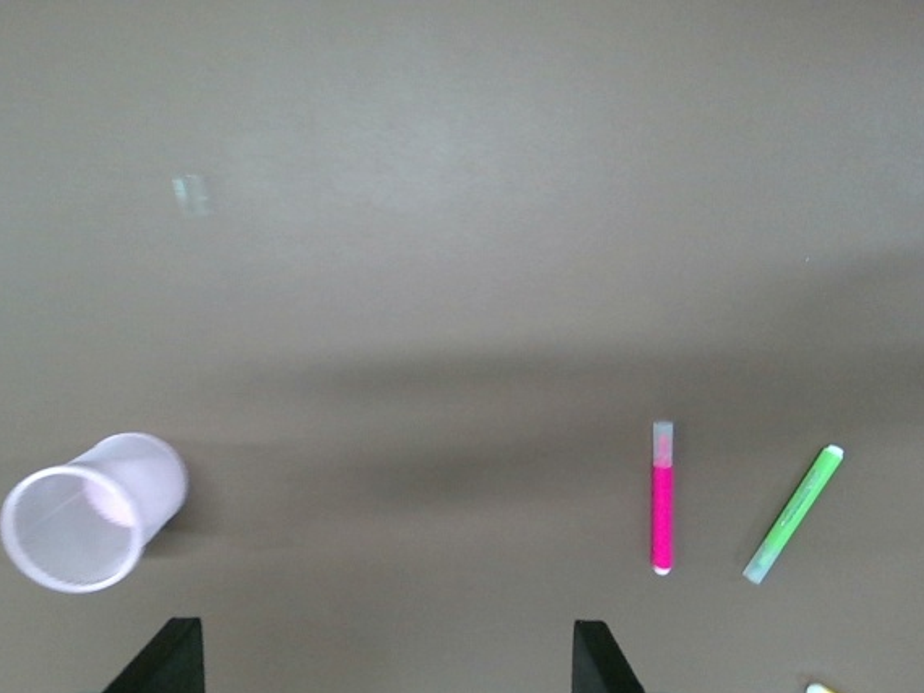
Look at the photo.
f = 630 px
The pink cup should sit in the middle of the final image. Trimming is not allowed, only adding canvas: which side, left or right? Answer: Left
Swiping the pink cup toward the gripper: right or left, from the camera's view? Answer: Right
